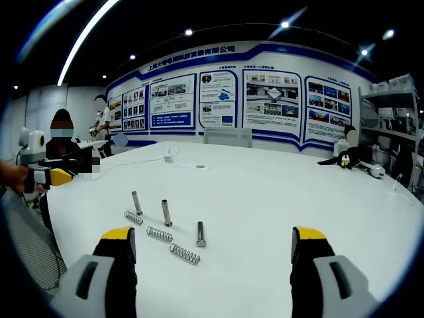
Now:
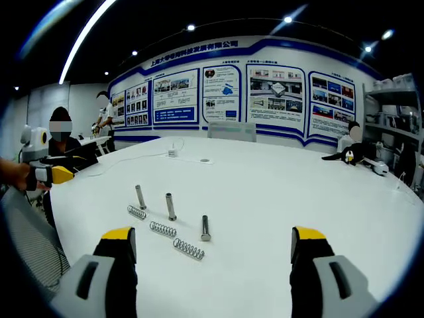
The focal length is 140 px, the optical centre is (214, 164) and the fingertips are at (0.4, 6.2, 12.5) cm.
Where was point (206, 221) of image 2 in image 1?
[201, 227]
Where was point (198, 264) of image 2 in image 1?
[194, 269]
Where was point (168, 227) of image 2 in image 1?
[165, 232]
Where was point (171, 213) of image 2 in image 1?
[167, 219]
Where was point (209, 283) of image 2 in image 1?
[206, 287]
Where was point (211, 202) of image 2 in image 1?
[207, 208]
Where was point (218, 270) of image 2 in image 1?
[215, 274]
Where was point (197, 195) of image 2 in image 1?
[193, 200]
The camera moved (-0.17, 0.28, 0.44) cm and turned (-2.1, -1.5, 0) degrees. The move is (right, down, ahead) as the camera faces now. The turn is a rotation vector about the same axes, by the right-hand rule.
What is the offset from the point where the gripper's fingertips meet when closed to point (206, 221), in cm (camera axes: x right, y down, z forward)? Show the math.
Same point in image 1: (201, 227)
Lens distortion: small
With the camera's turn undone = (201, 227) rotated by (2.1, 1.5, 0) degrees = (205, 221)
Shift in x = 205 − 206 = -1 px, too small to triangulate
Depth ≈ 24.1 cm
Right of the camera ≈ -1.5 cm
Down from the camera ≈ 10.6 cm
Offset = (right, down, depth) − fingertips = (-1.5, 10.6, 24.1) − (0.4, 6.2, 12.5) = (-1.9, 4.4, 11.6) cm
If I closed now, would that point be between the fingertips? no
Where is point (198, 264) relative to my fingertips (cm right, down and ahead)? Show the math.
Same point in image 1: (194, 269)
Lens distortion: too large to triangulate
Depth ≈ 16.4 cm
Right of the camera ≈ -2.3 cm
Down from the camera ≈ 14.6 cm
Offset = (right, down, depth) − fingertips = (-2.3, 14.6, 16.4) − (0.4, 6.2, 12.5) = (-2.7, 8.4, 3.9) cm
If I closed now, would that point be between the fingertips? no
